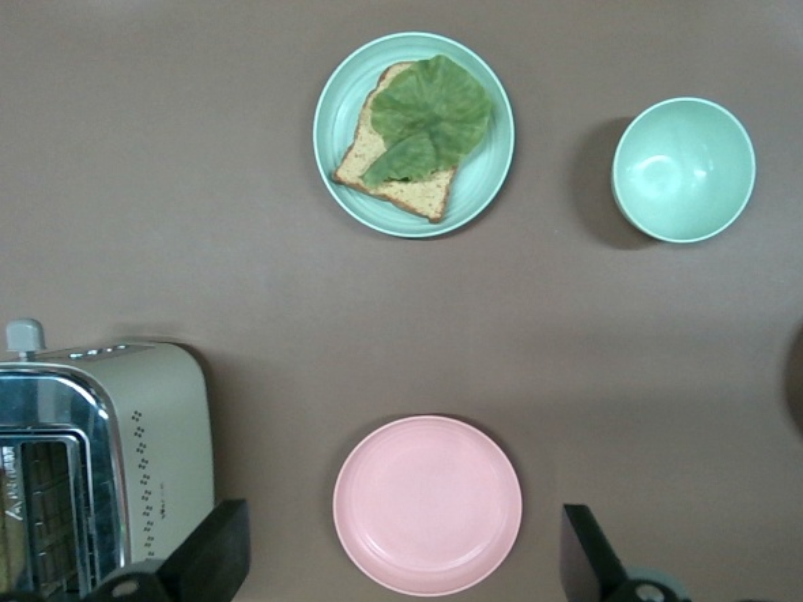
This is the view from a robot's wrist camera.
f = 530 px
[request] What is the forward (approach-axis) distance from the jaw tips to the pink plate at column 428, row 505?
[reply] 39.5 centimetres
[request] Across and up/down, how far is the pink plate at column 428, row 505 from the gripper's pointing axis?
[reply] left: 0.3 centimetres, then down: 16.1 centimetres
